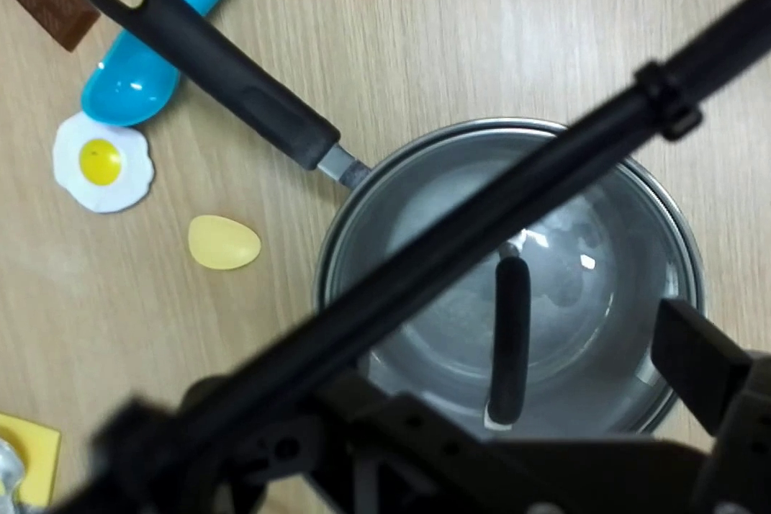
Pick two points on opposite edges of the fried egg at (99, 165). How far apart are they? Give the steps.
Physical span ≈ 6.9 cm
Edges: (52, 150), (150, 182)
Apparent span = sqrt((150 - 52)^2 + (182 - 150)^2) = 103 px
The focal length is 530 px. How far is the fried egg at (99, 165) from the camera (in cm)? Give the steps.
Depth = focal length * physical span / apparent span = 530 * 6.9 / 103 = 35.5 cm
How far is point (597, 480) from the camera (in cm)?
8.6
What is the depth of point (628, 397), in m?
0.279
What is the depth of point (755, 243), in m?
0.315
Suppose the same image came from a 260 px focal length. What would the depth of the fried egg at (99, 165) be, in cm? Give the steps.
Depth = focal length * physical span / apparent span = 260 * 6.9 / 103 = 17.4 cm
